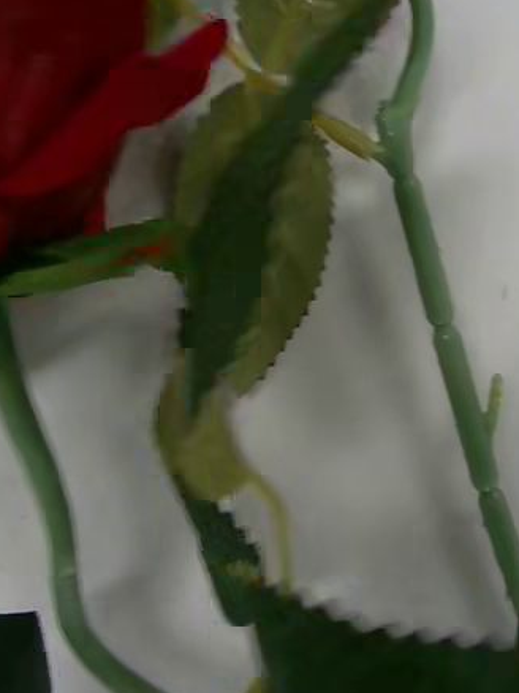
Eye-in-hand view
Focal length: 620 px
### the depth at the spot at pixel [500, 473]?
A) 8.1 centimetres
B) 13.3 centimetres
B) 13.3 centimetres

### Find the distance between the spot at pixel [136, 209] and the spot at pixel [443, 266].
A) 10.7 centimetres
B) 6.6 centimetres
B) 6.6 centimetres

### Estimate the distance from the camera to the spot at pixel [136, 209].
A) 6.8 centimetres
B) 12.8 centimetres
B) 12.8 centimetres

